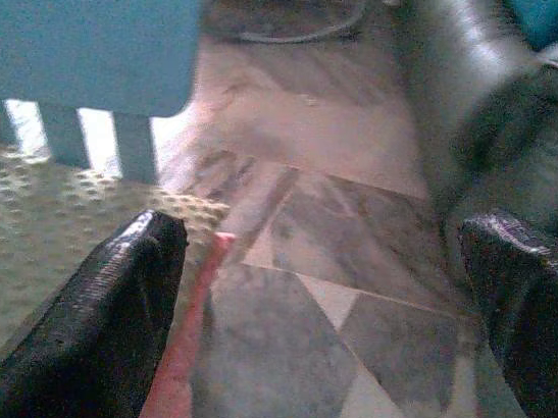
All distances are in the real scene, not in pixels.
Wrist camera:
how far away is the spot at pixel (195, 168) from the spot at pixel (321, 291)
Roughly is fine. A string stretched from the spot at pixel (321, 291) to the spot at pixel (195, 168) would measure 43 cm.
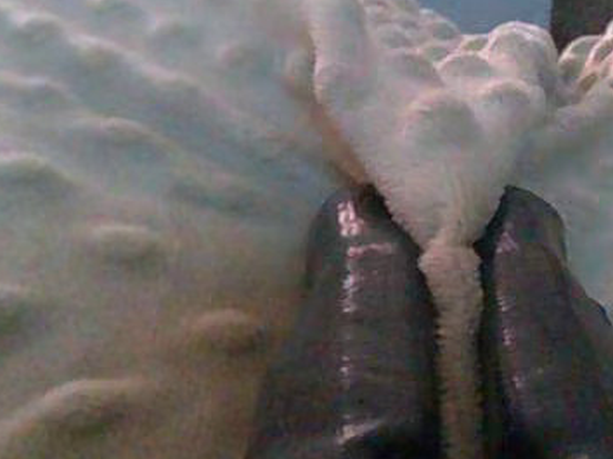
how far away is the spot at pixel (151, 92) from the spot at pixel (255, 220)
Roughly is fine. A string stretched from the spot at pixel (255, 220) to the spot at pixel (151, 92) would measure 3 cm.
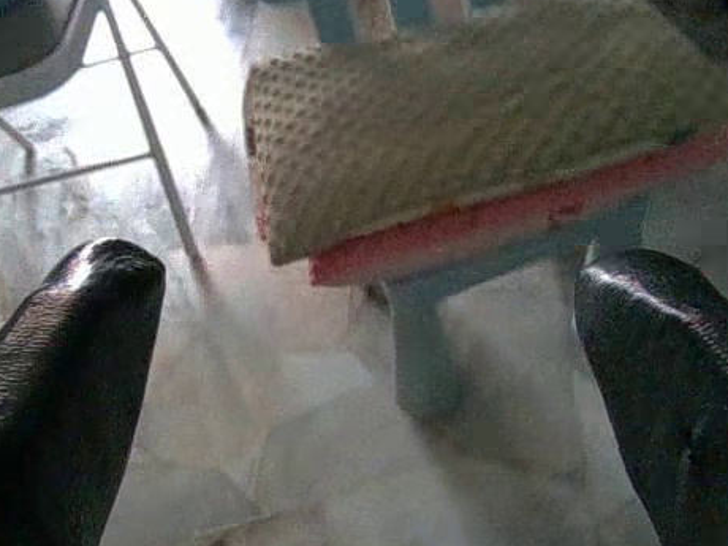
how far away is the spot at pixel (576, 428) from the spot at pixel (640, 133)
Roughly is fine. A string stretched from the spot at pixel (640, 133) to the spot at pixel (576, 428) would measure 42 cm.
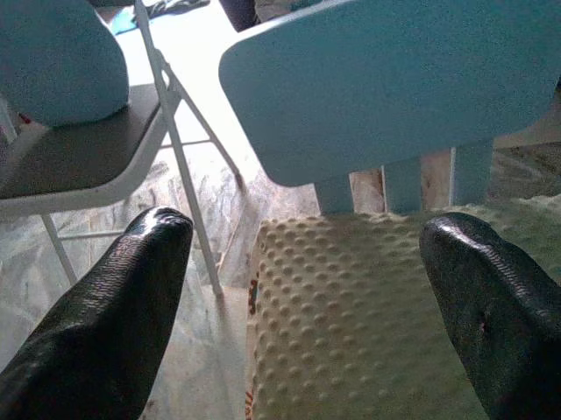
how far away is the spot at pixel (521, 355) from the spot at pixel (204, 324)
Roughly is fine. A string stretched from the spot at pixel (204, 324) to the spot at pixel (521, 355) would measure 84 cm.
